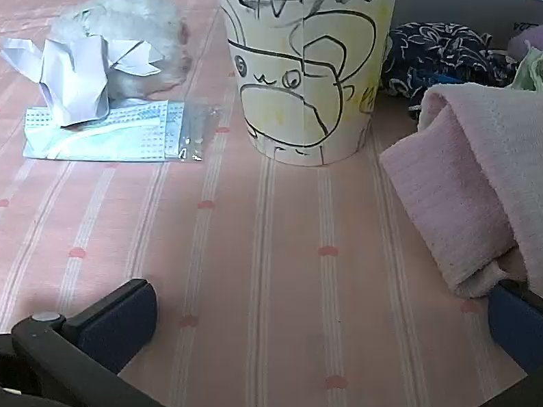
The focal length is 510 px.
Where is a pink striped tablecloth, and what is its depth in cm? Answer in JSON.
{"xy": [260, 224], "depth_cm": 17.9}
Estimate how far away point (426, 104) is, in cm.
16.6
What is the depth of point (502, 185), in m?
0.146
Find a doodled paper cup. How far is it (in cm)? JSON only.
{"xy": [308, 33], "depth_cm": 16.4}
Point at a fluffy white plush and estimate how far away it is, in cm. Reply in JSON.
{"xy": [137, 20], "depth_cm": 23.5}
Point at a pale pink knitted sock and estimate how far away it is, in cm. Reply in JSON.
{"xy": [520, 183], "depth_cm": 14.7}
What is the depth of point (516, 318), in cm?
11.9
